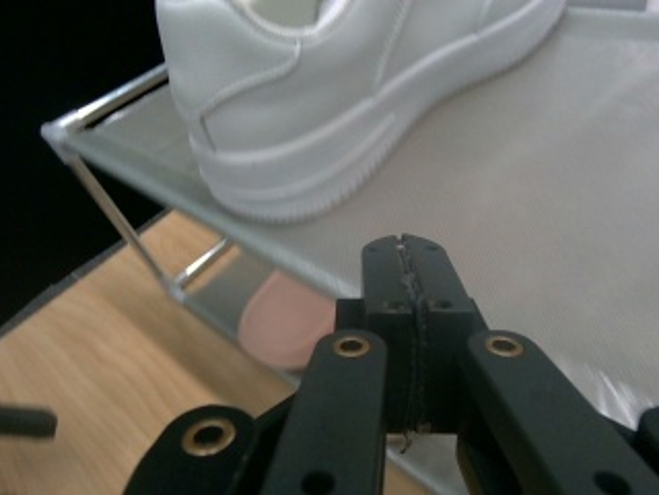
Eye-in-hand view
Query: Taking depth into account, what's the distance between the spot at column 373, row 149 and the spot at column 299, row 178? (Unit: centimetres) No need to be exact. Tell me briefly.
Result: Just about 4 cm.
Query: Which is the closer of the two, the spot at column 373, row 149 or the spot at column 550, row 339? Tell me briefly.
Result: Going with the spot at column 550, row 339.
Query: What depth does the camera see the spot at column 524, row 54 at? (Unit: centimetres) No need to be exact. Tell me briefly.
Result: The camera is 26 cm from the spot at column 524, row 54.
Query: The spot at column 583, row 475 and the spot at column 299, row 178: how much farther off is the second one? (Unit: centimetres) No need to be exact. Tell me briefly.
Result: 15 cm.
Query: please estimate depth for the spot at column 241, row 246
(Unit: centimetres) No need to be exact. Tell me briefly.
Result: Roughly 20 cm from the viewpoint.
